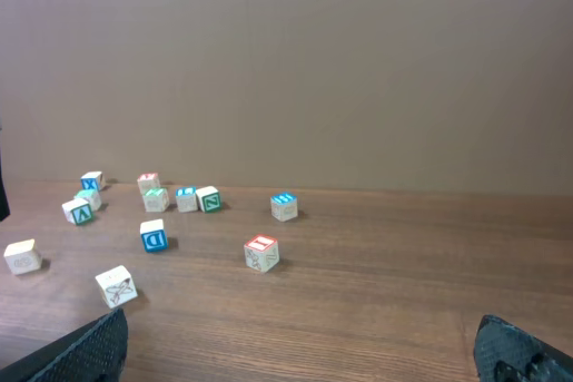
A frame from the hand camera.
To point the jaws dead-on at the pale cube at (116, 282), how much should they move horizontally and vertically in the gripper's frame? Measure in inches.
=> It's 7.7 inches to the left and 6.5 inches down in the gripper's frame.
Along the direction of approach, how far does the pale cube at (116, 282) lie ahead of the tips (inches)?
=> 9.2 inches more.
